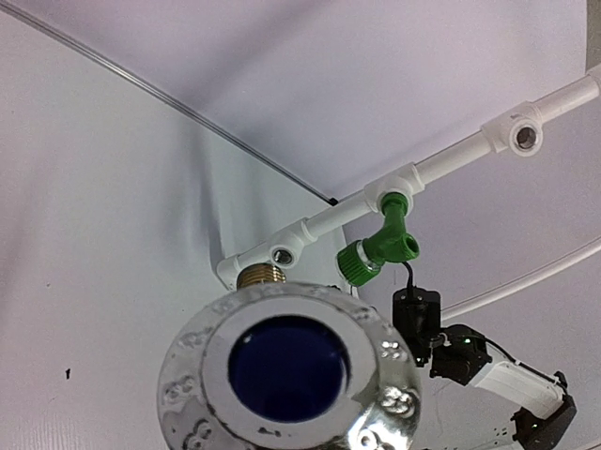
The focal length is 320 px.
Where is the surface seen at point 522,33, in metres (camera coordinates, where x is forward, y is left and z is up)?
(0.505, -0.518, 0.419)

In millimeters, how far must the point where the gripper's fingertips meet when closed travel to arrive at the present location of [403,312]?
382

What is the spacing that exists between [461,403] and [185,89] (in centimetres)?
95.6

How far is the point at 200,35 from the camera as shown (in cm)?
47.6

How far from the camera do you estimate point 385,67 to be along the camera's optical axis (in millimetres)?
593

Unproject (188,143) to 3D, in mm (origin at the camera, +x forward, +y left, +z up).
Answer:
(546, 188, 136)

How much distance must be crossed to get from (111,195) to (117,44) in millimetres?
294

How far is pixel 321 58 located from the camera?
22.07 inches

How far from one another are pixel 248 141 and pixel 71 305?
0.551 m

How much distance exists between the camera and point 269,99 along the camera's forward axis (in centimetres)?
63.4

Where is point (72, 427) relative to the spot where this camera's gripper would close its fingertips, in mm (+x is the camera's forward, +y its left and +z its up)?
(123, 217, -154)

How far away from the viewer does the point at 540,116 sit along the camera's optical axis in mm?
242

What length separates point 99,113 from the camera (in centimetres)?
39.9

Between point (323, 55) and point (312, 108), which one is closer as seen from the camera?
point (323, 55)

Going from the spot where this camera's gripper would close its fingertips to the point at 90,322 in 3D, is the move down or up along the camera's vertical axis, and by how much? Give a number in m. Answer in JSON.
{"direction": "down", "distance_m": 0.060}

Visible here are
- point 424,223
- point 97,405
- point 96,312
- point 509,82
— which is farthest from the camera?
point 424,223

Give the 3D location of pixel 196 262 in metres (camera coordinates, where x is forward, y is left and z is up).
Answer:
(0.457, 0.142, -0.065)

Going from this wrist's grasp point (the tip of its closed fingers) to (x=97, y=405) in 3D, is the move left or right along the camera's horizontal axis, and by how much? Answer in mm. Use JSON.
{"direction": "left", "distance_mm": 203}

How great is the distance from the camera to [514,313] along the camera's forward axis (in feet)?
2.061

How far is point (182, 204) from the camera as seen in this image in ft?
1.574

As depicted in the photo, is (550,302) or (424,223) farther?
(424,223)

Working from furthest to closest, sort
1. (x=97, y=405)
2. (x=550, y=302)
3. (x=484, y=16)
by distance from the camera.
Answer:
(x=550, y=302) > (x=484, y=16) > (x=97, y=405)

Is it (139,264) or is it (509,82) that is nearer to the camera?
(139,264)

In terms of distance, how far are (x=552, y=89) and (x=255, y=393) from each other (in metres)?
1.051

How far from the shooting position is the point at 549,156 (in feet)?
2.186

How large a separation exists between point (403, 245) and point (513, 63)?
689 mm

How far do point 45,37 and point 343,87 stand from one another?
1.881ft
